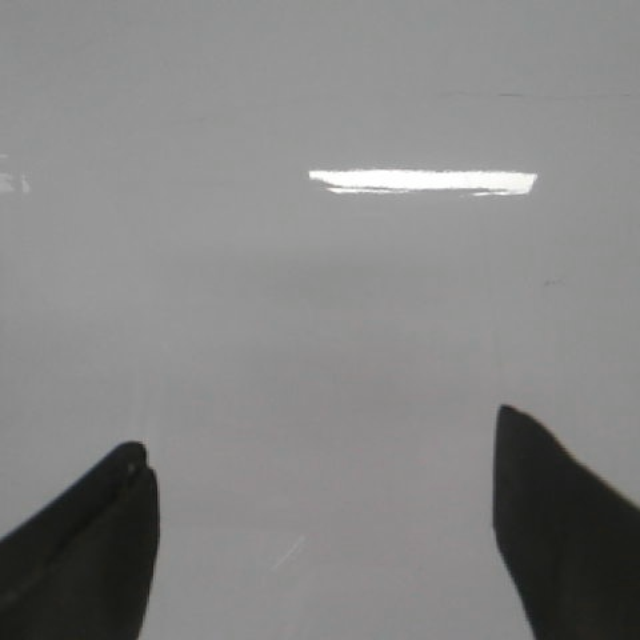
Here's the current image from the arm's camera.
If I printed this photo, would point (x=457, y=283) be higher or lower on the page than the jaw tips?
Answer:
higher
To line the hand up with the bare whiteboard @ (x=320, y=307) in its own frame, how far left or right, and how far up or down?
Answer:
left: 0.2 cm; down: 6.0 cm
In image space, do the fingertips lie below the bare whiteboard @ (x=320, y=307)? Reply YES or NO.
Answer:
YES
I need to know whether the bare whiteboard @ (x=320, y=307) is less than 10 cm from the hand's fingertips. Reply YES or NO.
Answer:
NO
